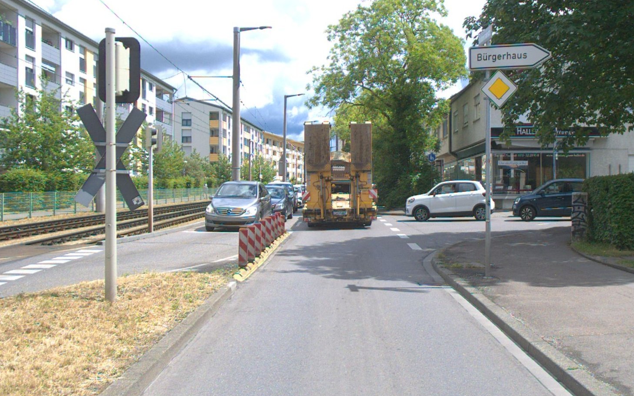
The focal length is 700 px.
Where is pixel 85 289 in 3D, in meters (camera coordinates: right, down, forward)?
(-2.95, 1.11, 9.13)

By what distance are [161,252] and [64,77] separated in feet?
157

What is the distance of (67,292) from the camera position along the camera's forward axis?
8.76 metres

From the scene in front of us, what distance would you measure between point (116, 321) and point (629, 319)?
17.2ft

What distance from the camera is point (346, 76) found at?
123 ft

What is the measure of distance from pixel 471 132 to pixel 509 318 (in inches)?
1249

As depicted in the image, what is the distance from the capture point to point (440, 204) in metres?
27.8

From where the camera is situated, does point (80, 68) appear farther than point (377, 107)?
Yes

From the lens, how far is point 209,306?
323 inches

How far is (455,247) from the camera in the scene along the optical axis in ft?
52.1

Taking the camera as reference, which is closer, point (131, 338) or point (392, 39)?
point (131, 338)

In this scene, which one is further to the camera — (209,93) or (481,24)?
(209,93)

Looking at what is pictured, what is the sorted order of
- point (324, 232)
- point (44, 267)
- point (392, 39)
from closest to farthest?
point (44, 267) → point (324, 232) → point (392, 39)

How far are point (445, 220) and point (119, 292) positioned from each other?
20.7 m

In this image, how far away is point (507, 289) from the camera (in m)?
9.74

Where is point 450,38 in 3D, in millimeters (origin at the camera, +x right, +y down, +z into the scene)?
(6916, -7863, 35862)

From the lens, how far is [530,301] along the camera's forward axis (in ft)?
28.2

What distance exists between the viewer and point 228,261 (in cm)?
1394

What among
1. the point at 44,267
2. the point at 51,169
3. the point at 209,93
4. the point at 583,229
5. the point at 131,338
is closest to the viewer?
the point at 131,338

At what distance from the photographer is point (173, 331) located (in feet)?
22.6

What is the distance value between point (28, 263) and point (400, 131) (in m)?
29.2

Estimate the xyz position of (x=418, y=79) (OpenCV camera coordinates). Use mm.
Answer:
(5291, -5866, 36007)

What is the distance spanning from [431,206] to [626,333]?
21416mm
